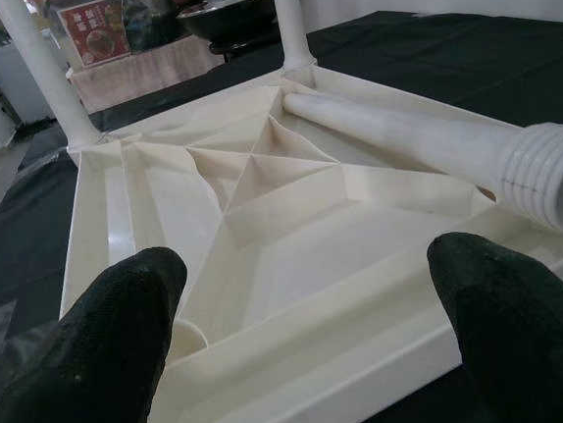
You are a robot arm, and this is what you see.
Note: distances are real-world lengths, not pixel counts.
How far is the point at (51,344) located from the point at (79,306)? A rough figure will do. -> 1 cm.
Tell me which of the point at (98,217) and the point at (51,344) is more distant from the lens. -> The point at (98,217).
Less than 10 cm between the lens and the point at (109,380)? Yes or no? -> Yes.
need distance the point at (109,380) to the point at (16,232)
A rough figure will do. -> 45 cm.
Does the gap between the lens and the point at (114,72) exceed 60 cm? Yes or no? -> Yes.
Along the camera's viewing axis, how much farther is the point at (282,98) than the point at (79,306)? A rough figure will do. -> 37 cm.
